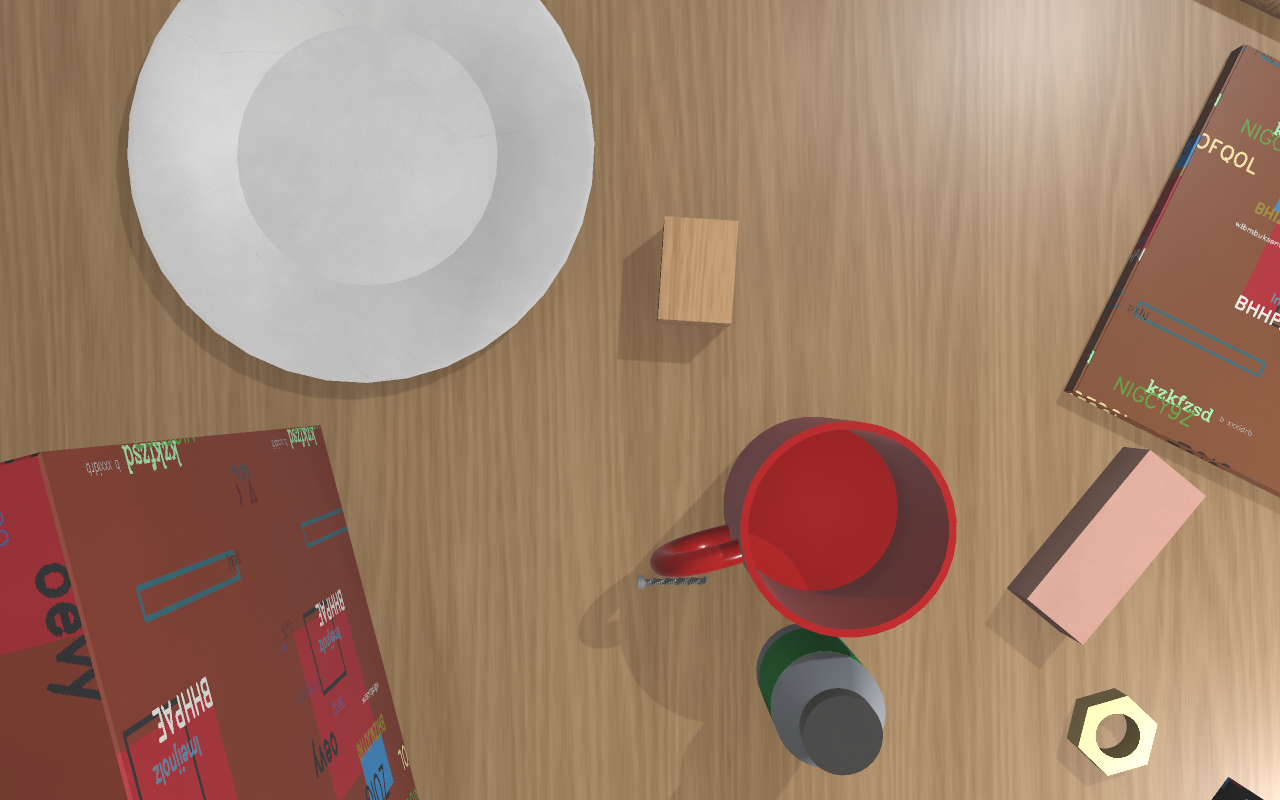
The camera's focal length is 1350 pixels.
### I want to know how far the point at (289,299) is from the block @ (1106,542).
38.0 centimetres

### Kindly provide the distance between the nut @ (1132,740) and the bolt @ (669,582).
22.3 centimetres

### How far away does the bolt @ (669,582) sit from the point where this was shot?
62.0 centimetres

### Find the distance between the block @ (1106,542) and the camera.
59.2 centimetres

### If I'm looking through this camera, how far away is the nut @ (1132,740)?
61.5 centimetres

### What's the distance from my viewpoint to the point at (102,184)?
62.4 centimetres

